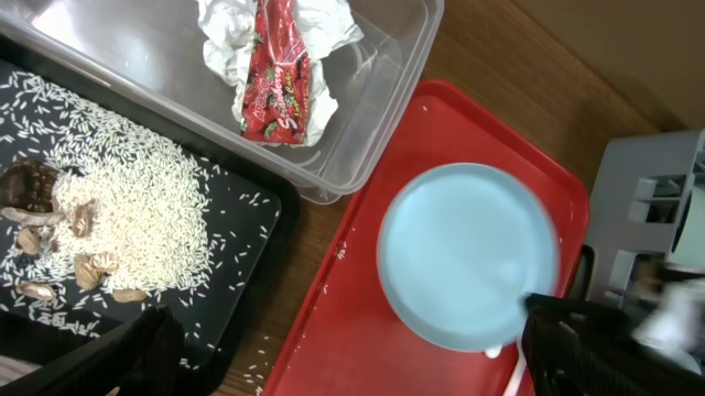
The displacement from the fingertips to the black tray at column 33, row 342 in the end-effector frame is 23.7 cm to the left, 14.0 cm down and 11.8 cm forward.
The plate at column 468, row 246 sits 30.6 cm from the gripper's fingertips.
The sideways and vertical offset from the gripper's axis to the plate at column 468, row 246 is 12.2 cm to the right and 13.8 cm down.
